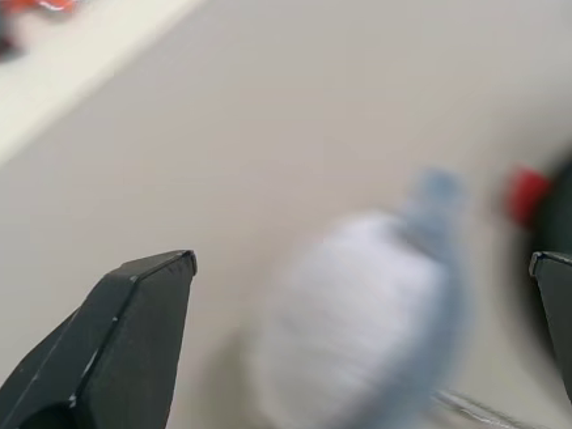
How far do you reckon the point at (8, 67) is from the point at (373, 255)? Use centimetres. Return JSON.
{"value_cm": 49.1}
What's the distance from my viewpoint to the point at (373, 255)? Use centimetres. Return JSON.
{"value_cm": 16.6}
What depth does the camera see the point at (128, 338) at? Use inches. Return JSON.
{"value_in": 2.8}
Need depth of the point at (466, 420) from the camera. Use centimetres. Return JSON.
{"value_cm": 18.9}
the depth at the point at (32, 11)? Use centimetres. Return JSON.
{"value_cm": 58.9}
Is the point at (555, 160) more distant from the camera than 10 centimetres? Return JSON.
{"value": true}
